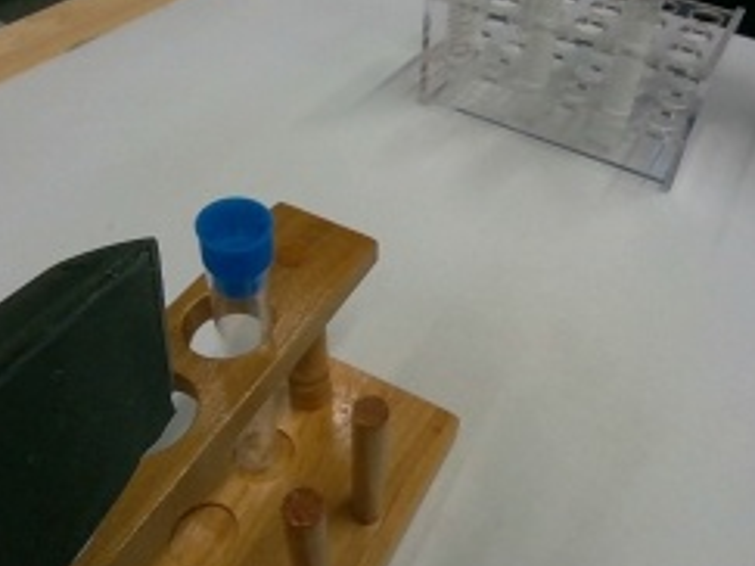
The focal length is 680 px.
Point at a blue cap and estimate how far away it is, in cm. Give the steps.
Position in the image: (234, 225)
Opposite edges: (234, 197), (234, 296)
Size in the image = 296 - 197 = 99 px
True size ≈ 2.2 cm
Distance from the camera = focal length · true size / size in the image = 680 · 2.2 / 99 = 15.1 cm
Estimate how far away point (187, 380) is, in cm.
15.8
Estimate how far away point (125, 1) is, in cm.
51.9
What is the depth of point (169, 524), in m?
0.14
